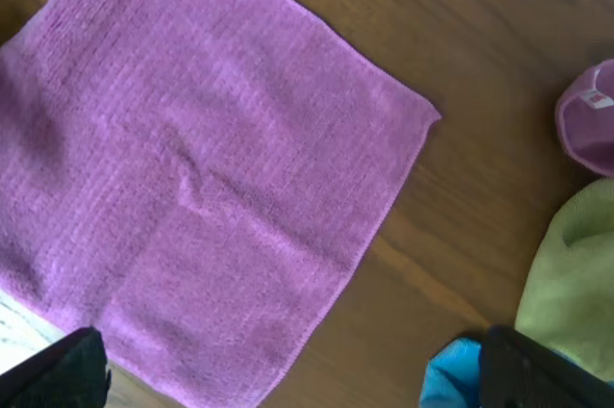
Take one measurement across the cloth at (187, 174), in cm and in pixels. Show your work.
True size ≈ 30.6 cm
Edge pixels: (2, 48), (346, 283)
Apparent size = √((346 - 2)² + (283 - 48)²) = 417 px
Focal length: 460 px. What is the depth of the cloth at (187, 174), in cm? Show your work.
Depth = focal length · true size / apparent size = 460 · 30.6 / 417 = 33.8 cm
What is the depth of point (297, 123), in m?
0.352
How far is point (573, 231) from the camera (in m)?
0.355
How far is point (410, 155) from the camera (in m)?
0.362
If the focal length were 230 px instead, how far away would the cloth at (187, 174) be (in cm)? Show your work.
Depth = focal length · true size / apparent size = 230 · 30.6 / 417 = 16.9 cm
